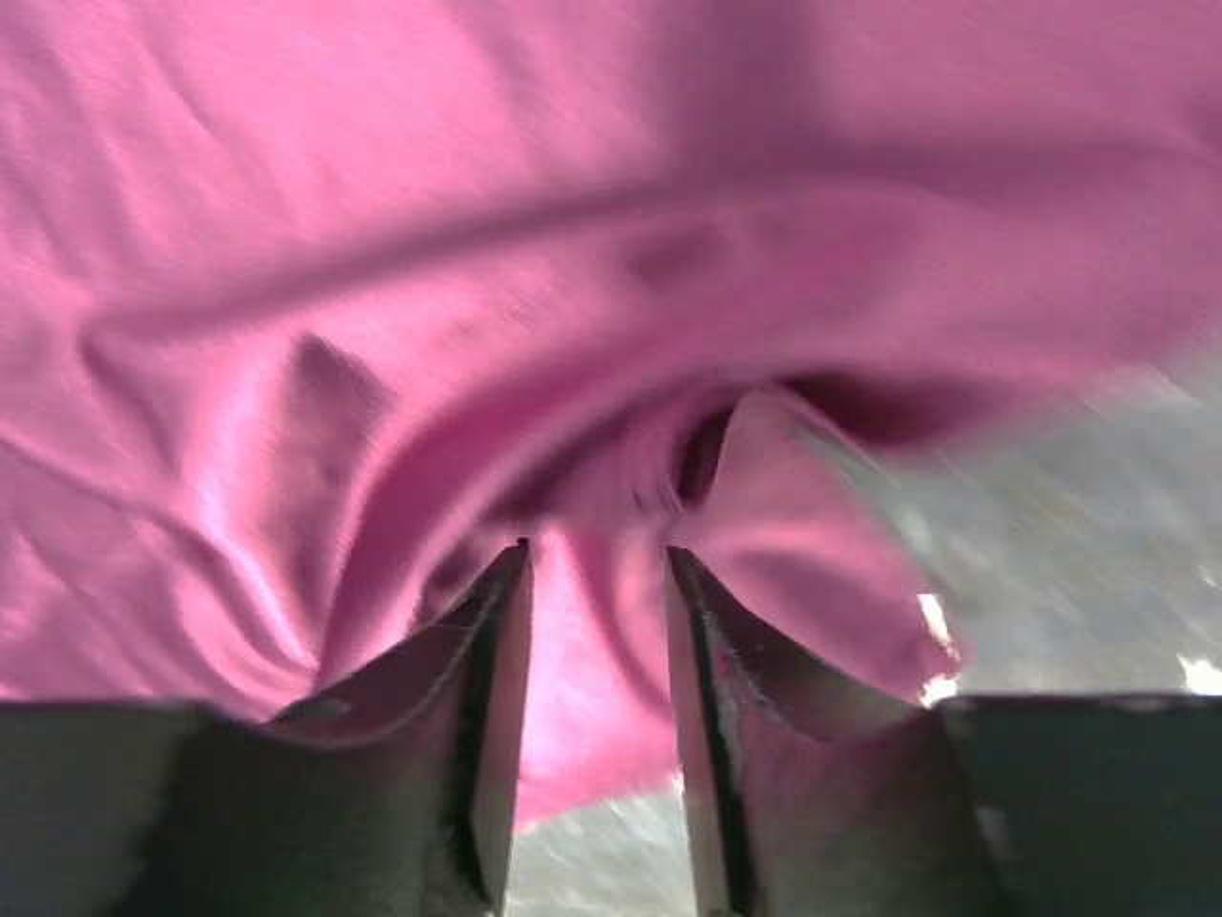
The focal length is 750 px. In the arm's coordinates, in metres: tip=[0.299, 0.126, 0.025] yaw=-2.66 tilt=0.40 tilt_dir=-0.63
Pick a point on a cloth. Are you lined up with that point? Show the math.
Cloth: pixel (384, 291)
Going straight down, the gripper lands at: (597, 564)
Offset right in the image ~ -0.034 m
Offset up in the image ~ 0.056 m
Image right, in the arm's axes = (cos(yaw), sin(yaw)) = (cos(-2.66), sin(-2.66)) = (-0.886, -0.463)
Image up, in the arm's axes = (-sin(yaw), cos(yaw)) = (0.463, -0.886)
Move = offset right * image right + offset up * image up = -0.034 * (-0.886, -0.463) + 0.056 * (0.463, -0.886) = (0.056, -0.034) m
New position = tip + move = (0.299, 0.126) + (0.056, -0.034) = (0.355, 0.092) m
Distance to move = sqrt(0.056**2 + (-0.034)**2) = 0.066 m
Lined up (within 0.02 m)? 0.066 >= 0.02, so no
